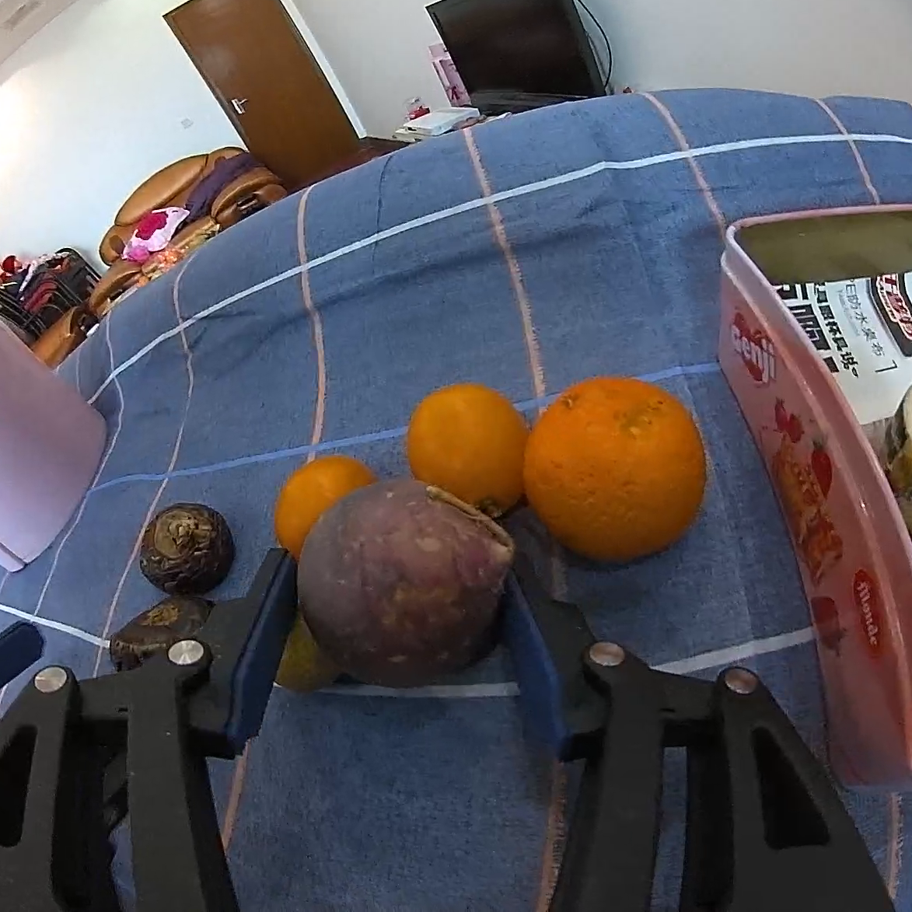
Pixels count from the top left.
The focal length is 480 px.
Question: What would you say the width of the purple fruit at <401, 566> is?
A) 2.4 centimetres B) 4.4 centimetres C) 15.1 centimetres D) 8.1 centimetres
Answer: B)

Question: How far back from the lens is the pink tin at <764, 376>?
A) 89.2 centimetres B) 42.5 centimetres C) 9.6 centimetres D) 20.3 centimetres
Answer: C)

